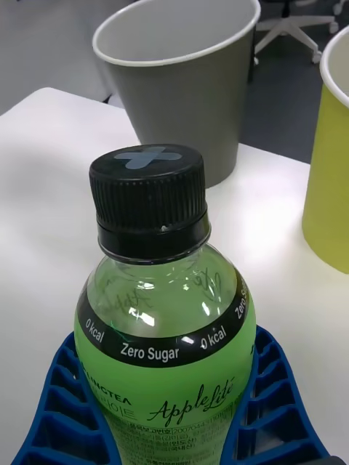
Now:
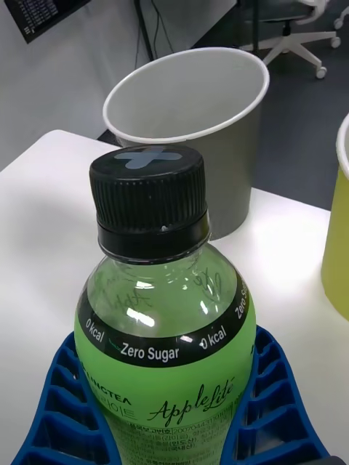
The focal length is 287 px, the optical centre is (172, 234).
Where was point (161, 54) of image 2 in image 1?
hidden
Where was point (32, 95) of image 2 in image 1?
[21, 61]
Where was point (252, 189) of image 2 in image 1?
[240, 145]
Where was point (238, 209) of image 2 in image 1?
[225, 158]
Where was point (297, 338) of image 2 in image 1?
[275, 279]
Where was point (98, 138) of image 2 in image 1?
hidden
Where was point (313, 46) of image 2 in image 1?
[311, 30]
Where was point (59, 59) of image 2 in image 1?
[50, 25]
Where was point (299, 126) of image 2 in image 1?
[292, 109]
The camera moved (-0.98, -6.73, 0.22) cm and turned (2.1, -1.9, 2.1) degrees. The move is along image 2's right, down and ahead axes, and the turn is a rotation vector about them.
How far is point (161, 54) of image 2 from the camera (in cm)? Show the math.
In image 1: hidden, so can't triangulate
Estimated depth ≈ 224.2 cm
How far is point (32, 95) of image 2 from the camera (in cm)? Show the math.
In image 1: (21, 61)
Lens distortion: small
With the camera's turn undone = (21, 61) rotated by (-2.1, 1.9, -2.1) degrees = (30, 83)
Parallax in y = 83 - 95 = -12 px
Pixels from centre = 83 - 234 = -151 px
Depth = (focal length · move down - pixels from centre · move ahead) / parallax = (287 · (-6.73) - (-151) · 0.22) / (-12) = (-1931.51 - (-33.22)) / (-12) = -1898.29 / (-12) = 158.2 cm
